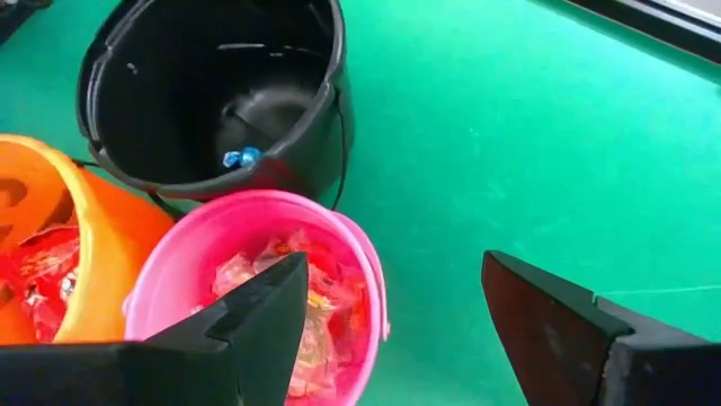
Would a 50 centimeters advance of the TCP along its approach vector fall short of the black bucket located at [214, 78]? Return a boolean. False
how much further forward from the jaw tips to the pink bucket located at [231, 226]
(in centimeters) About 12.2 centimeters.
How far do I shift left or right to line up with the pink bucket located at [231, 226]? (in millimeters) Roughly 99 millimeters to the left for the pink bucket located at [231, 226].
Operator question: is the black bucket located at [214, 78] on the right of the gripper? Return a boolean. False
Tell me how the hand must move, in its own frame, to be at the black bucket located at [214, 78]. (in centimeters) The hand-frame displacement from the fingertips to the black bucket located at [214, 78] is 14.8 centimeters to the left, 4.7 centimeters up and 25.0 centimeters forward.
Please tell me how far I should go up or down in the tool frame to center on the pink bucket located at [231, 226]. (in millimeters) The TCP, moving up or down in the gripper's frame to center on the pink bucket located at [231, 226], needs to go 41 millimeters down.
